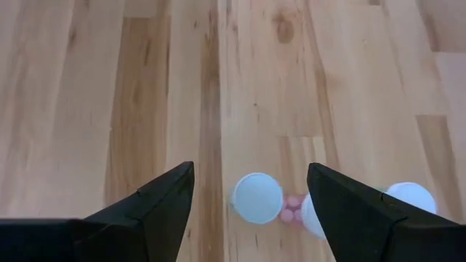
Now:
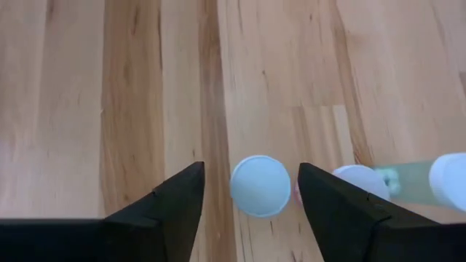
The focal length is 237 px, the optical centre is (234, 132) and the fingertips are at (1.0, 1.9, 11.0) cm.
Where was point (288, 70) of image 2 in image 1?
[276, 104]
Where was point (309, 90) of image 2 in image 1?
[294, 122]
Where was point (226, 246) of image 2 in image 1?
[216, 257]
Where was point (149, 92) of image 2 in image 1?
[155, 115]
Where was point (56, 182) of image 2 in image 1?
[62, 191]
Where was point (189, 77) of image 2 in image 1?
[191, 104]
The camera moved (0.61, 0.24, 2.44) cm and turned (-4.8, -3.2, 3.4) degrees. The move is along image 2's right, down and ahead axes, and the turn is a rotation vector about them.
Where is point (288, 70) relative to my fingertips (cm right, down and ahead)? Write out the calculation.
Same point in image 1: (276, 104)
Lens distortion: small
Without the rotation = (276, 104) rotated by (4.8, 3.2, -3.4) degrees = (288, 80)
Shift in y = 80 - 70 = 10 px
Pixels from centre = 80 - 132 = -52 px
Depth = (focal length * move down - pixels from centre * move ahead) / shift = (237 * 0.24 - (-52) * 2.44) / 10 = (56.88 - (-126.88)) / 10 = 183.76 / 10 = 18.4 cm
Right of the camera = (x - centre x) * depth / focal length = (288 - 234) * 18.4 / 237 = 4.2 cm
Down from the camera = (y - centre y) * depth / focal length = (70 - 132) * 18.4 / 237 = -4.8 cm
From the fingertips = (right, down, depth) - fingertips = (4.2, -4.8, 18.4) - (1.0, 1.9, 11.0) = (3.2, -6.7, 7.4) cm
Is that point where the fingertips would close? no
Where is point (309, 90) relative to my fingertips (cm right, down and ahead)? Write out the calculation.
Same point in image 1: (294, 122)
Lens distortion: small
Without the rotation = (294, 122) rotated by (4.8, 3.2, -3.4) degrees = (308, 98)
Shift in y = 98 - 90 = 8 px, too small to triangulate
Depth by eye: about 17.3 cm
Right of the camera = (x - centre x) * depth / focal length = (309 - 234) * 17.3 / 237 = 5.5 cm
Down from the camera = (y - centre y) * depth / focal length = (90 - 132) * 17.3 / 237 = -3.1 cm
From the fingertips = (right, down, depth) - fingertips = (5.5, -3.1, 17.3) - (1.0, 1.9, 11.0) = (4.5, -5.0, 6.3) cm
Is that point where the fingertips would close? no
